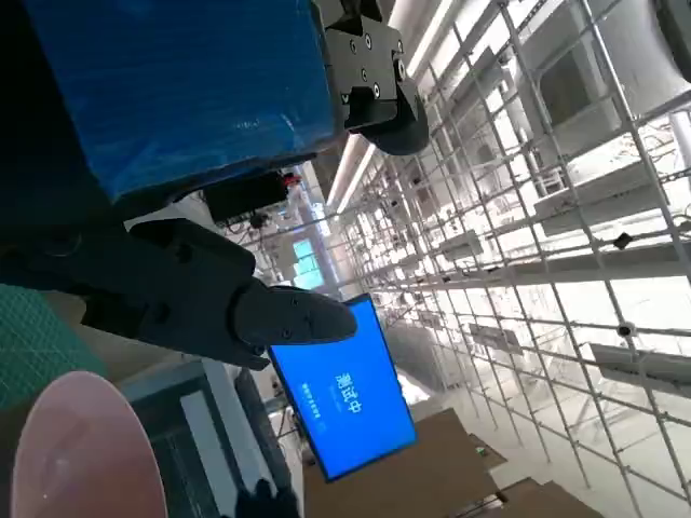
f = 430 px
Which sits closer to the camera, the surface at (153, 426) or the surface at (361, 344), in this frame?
The surface at (153, 426)

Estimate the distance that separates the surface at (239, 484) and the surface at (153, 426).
25.0cm

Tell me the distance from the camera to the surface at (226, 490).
102.2cm

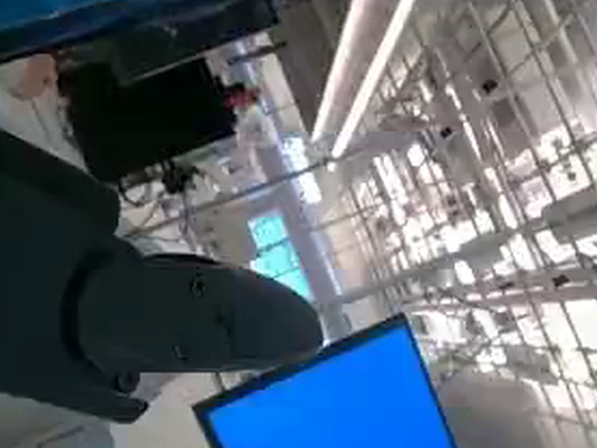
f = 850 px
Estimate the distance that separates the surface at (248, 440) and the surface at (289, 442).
5.7cm

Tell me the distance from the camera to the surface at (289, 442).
116.4cm

